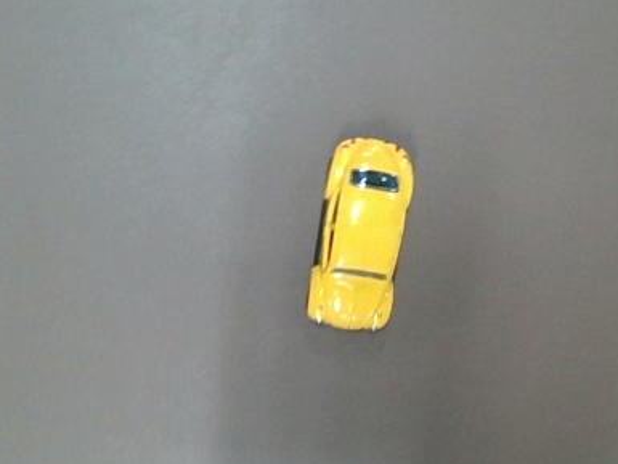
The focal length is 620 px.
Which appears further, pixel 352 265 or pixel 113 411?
pixel 113 411

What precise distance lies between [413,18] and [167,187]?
0.529ft

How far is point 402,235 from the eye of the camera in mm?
338

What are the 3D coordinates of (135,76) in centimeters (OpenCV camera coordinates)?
(-8.9, -8.0, 34.1)

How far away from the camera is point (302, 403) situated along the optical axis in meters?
0.37

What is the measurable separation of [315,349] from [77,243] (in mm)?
145

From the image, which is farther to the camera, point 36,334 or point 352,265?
point 36,334

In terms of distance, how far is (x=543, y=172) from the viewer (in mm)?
355

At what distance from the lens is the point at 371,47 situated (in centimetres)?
34.2

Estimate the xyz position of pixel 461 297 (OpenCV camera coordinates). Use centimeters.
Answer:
(9.2, 4.0, 36.6)

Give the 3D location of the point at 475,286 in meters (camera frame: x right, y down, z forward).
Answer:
(0.101, 0.033, 0.365)

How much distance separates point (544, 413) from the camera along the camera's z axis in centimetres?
37.9

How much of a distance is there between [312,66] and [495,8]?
0.345 feet

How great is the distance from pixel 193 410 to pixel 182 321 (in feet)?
0.18

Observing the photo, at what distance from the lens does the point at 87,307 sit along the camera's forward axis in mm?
359

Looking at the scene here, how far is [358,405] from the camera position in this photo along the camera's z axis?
14.73 inches

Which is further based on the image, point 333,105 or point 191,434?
point 191,434

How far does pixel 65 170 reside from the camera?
348 millimetres

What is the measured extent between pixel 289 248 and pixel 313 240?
14 mm

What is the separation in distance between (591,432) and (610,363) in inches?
1.92

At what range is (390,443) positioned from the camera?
14.91 inches
